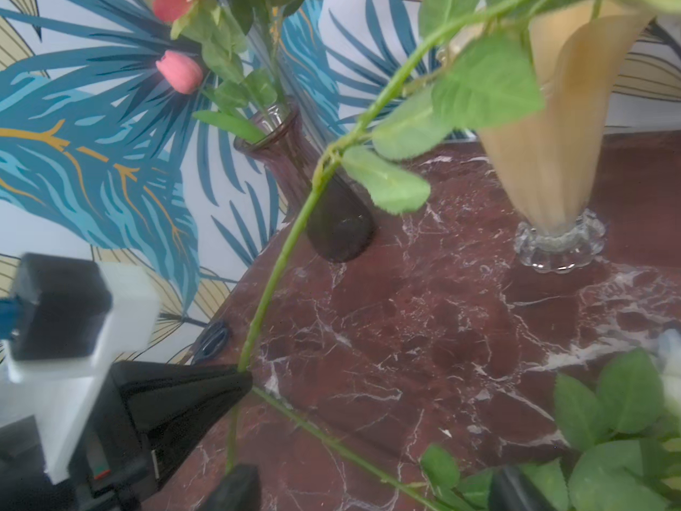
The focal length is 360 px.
| the table at <422, 302> z-depth | 45.1 centimetres |
| point <655, 273> z-depth | 32.6 centimetres |
| point <524, 506> z-depth | 7.1 centimetres |
